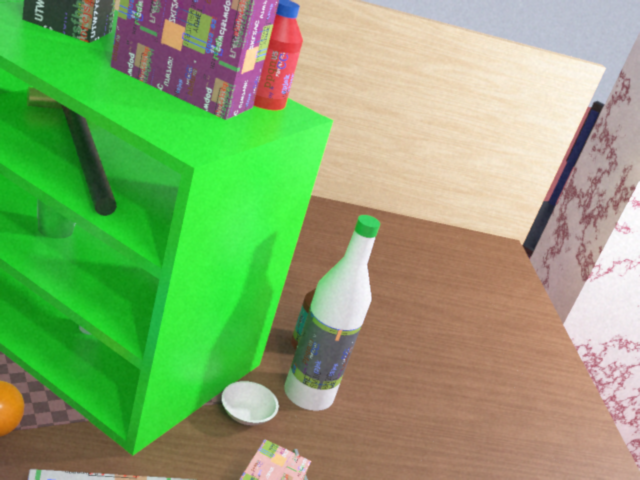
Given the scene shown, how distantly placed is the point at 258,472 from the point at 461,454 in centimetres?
37.3

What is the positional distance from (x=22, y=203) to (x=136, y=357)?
34.9cm

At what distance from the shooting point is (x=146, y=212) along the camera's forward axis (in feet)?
3.118

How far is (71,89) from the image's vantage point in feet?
2.857

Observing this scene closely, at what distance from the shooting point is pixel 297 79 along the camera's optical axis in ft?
5.228

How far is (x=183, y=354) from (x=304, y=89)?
786mm

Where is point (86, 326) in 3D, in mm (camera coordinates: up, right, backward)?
(-105, -282, -962)

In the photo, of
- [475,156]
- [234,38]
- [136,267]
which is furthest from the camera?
[475,156]

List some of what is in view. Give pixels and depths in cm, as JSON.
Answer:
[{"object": "hammer", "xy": [83, 152], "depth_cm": 98.7}]

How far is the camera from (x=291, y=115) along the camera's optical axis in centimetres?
98.1

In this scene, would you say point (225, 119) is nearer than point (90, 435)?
Yes

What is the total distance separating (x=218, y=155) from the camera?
0.830 metres

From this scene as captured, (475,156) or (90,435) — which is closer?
(90,435)

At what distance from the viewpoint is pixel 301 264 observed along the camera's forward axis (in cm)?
147.8

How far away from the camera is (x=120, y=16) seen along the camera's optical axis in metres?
0.921

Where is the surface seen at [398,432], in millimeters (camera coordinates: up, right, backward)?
(-280, 114, -1159)

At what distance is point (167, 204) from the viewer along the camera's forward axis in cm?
97.9

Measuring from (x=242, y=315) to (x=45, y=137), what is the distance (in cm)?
34.7
